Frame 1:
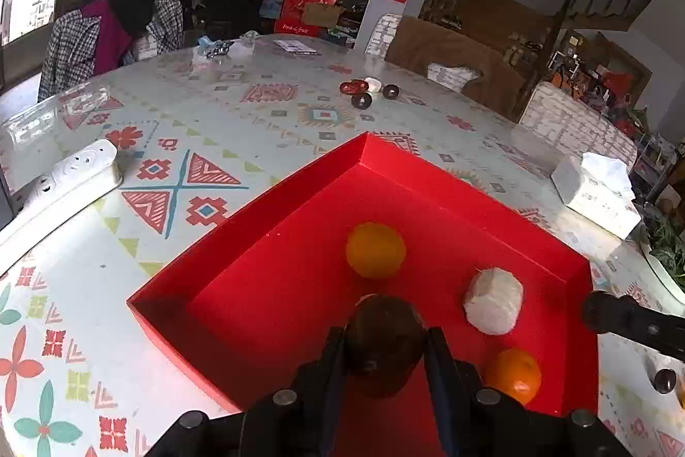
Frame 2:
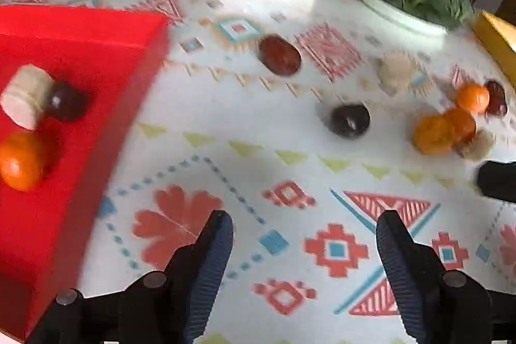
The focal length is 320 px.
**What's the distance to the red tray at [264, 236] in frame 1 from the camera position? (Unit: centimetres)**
19.5 cm, roughly.

